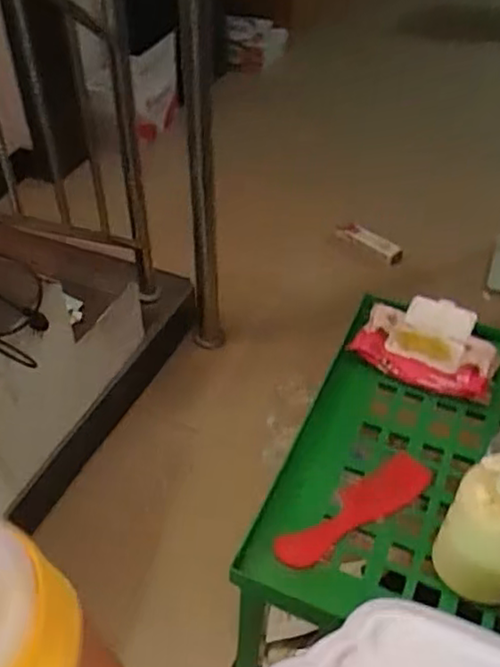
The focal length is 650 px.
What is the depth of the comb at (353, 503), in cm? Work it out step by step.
Endpoints: (279, 561), (425, 465)
Physical span ≈ 19.8 cm
Span in the image = √((425 − 279)² + (561 − 465)²) = 175 px
Distance = focal length × physical span ÷ span in the image = 650 × 19.8 ÷ 175 = 73.5 cm
